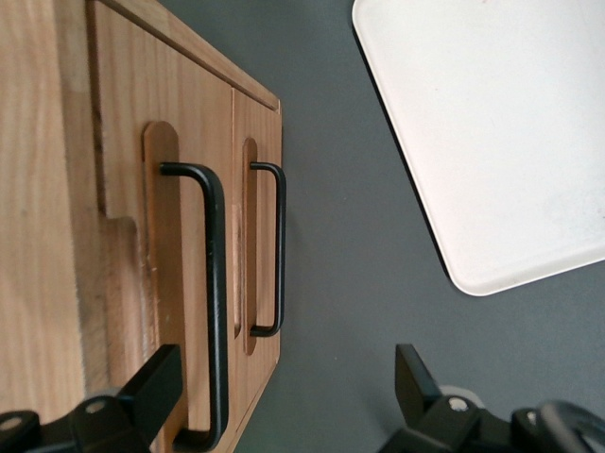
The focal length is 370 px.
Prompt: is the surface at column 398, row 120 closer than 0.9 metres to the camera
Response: Yes.

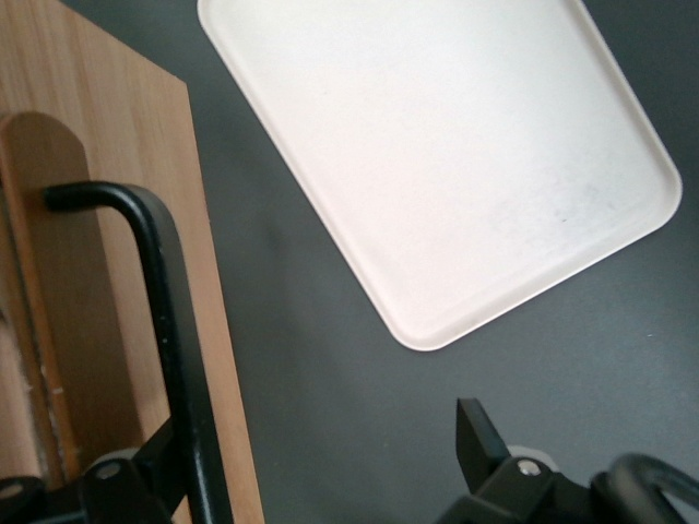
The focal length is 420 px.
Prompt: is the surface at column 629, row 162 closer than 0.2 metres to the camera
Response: No.

